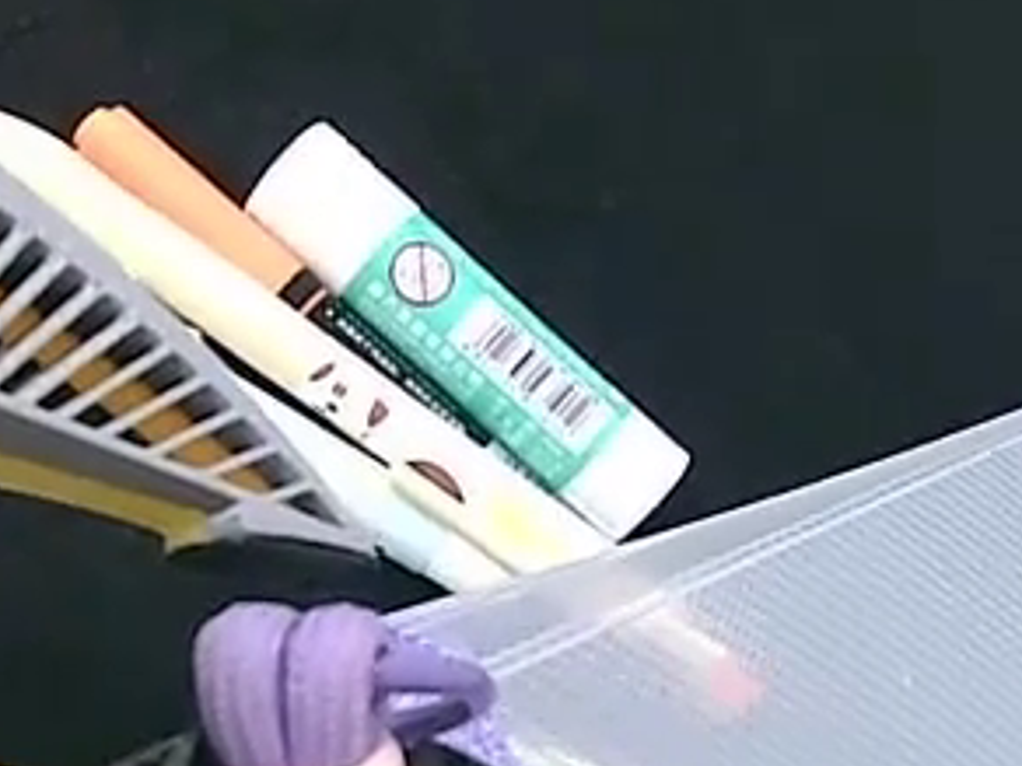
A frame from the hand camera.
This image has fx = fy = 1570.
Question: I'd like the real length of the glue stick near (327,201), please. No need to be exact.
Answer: My estimate is 8cm.

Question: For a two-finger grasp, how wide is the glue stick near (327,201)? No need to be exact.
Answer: Somewhere near 2cm.

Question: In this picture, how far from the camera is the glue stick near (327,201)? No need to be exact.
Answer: 25cm from the camera.

